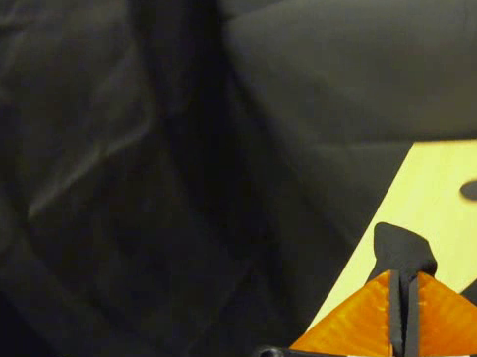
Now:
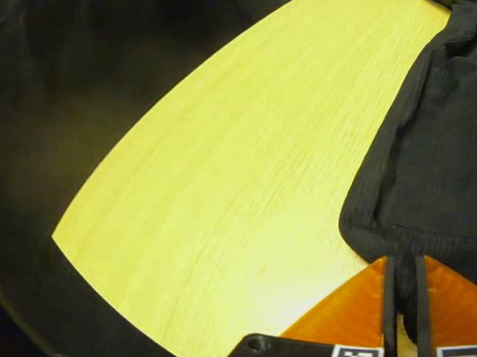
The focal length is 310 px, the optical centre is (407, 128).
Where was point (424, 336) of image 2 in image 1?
on the gripper
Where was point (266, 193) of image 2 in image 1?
out of view
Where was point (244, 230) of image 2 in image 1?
out of view
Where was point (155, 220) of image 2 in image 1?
out of view
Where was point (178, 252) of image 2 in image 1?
out of view
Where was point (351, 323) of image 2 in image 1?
on the gripper
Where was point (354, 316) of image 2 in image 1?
on the gripper
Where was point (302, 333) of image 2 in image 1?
on the gripper
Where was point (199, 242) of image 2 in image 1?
out of view
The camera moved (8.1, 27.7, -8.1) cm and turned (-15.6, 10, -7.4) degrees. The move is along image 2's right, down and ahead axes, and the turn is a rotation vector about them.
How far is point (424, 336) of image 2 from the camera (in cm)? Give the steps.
Match in image 1: it moves with the camera, so can't triangulate
Estimated depth ≈ 7.5 cm
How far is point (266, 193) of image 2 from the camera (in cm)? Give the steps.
Match in image 1: out of view, so can't triangulate
Estimated depth ≈ 17.4 cm
